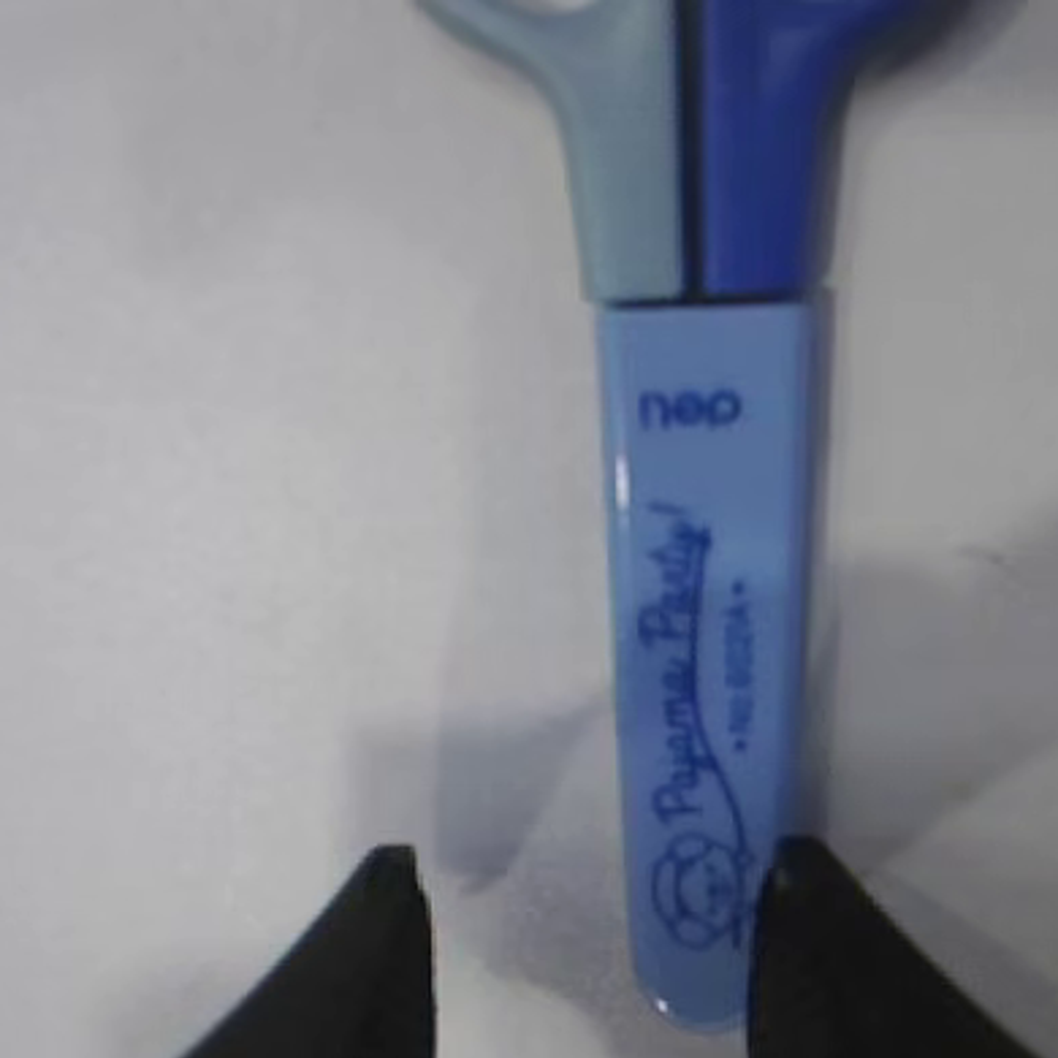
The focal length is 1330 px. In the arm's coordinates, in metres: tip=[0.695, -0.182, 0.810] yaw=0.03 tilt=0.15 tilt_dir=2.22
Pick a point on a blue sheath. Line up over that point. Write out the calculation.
Blue sheath: at (712, 682)
Where the gripper would land: (593, 834)
Gap right in the image ≈ 0.012 m
Gap up in the image ≈ 0.018 m
Image right, in the arm's axes = (cos(yaw), sin(yaw)) = (cos(0.03), sin(0.03)) = (1.000, 0.030)
Image up, in the arm's axes = (-sin(yaw), cos(yaw)) = (-0.030, 1.000)
Move = gap right × image right + gap up × image up = 0.012 × (1.000, 0.030) + 0.018 × (-0.030, 1.000) = (0.011, 0.018) m
New position = tip + move = (0.695, -0.182) + (0.011, 0.018) = (0.706, -0.164) m
Length of the move = √(0.011² + 0.018²) = 0.021 m
Lined up already (within 0.02 m)? 0.021 ≥ 0.02, so no
